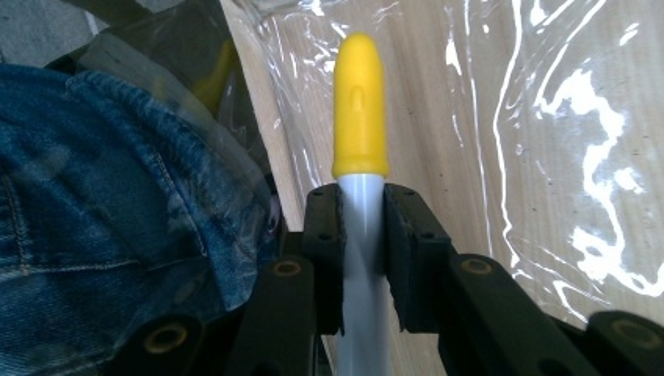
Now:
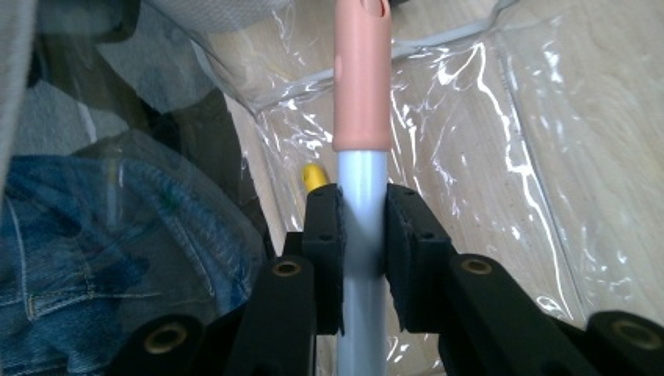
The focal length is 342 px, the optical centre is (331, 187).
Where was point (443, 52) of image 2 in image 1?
out of view
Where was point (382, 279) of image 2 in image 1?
on the gripper
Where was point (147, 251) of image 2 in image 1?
[118, 202]
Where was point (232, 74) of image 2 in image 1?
out of view
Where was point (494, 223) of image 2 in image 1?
[589, 208]
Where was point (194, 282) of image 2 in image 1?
[181, 241]
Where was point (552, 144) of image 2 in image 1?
out of view
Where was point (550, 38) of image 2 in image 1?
out of view
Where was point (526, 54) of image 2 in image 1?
out of view
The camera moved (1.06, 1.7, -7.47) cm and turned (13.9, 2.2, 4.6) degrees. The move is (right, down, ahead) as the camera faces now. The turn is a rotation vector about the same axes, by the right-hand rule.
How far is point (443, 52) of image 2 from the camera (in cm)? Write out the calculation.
Match in image 1: out of view, so can't triangulate
Depth by eye ≈ 26.0 cm
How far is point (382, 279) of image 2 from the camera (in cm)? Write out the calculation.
Match in image 1: it moves with the camera, so can't triangulate
Depth by eye ≈ 9.8 cm
